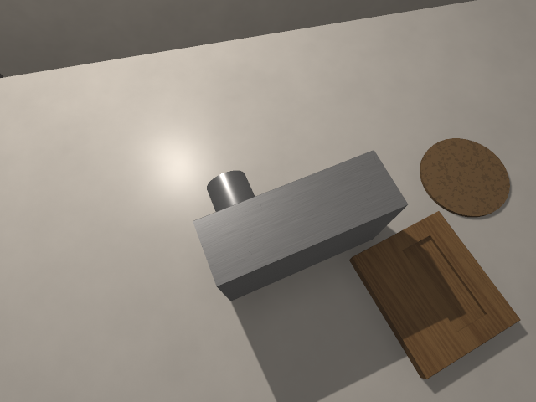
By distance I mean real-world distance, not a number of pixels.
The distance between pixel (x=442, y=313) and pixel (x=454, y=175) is 14.9cm.
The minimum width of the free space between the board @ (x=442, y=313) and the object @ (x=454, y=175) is 1.3cm.
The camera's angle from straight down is 22°.
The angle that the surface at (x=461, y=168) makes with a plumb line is 90°.
